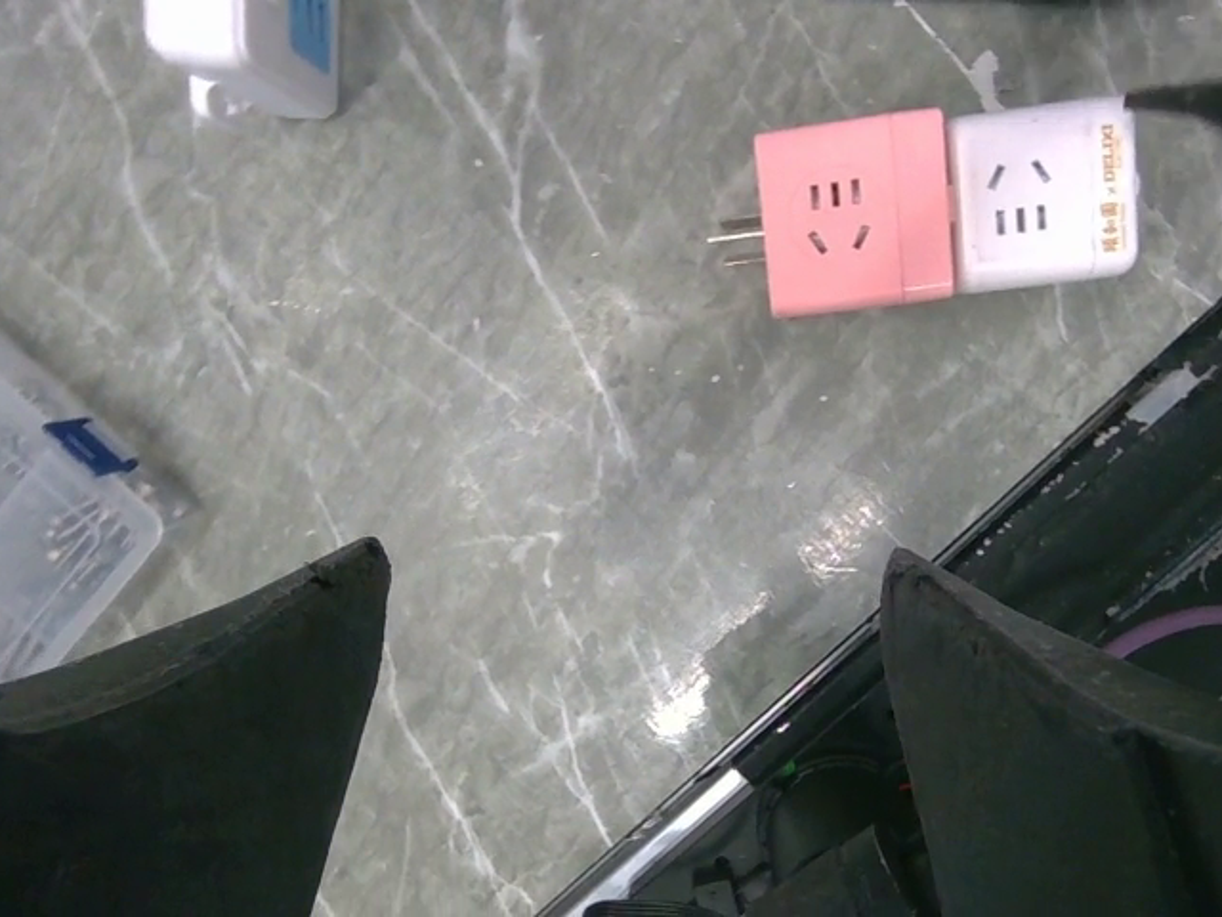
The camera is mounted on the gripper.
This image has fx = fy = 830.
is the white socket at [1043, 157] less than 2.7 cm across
Nope.
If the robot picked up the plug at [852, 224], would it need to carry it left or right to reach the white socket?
right
